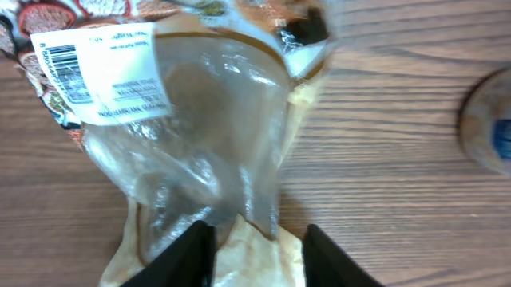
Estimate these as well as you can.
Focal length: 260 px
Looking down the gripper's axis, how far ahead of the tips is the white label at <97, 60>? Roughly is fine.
roughly 4 centimeters
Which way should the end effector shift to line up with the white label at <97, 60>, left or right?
left
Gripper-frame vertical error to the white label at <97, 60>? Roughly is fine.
6 centimeters up
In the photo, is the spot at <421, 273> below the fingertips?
yes
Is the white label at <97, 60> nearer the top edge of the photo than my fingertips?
yes
